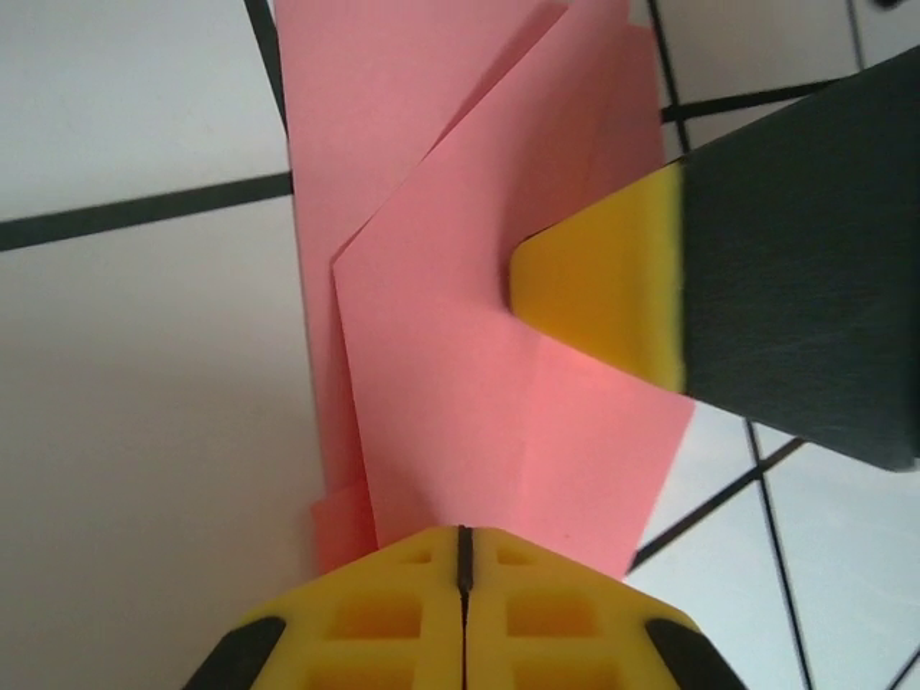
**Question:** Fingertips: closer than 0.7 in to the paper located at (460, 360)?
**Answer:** No

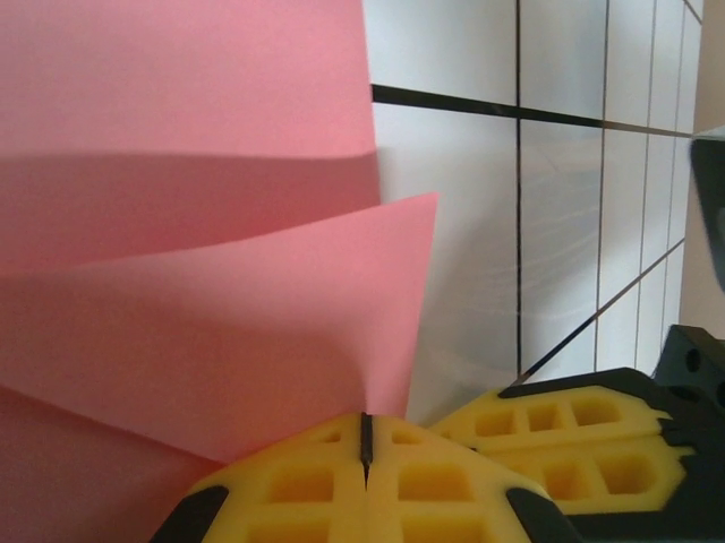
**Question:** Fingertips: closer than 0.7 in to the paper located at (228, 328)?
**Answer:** No

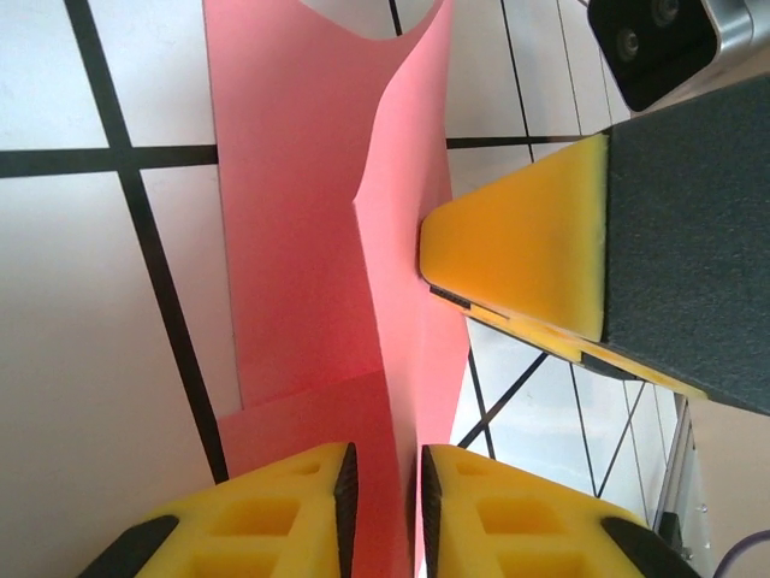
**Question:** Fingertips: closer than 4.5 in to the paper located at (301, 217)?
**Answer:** Yes

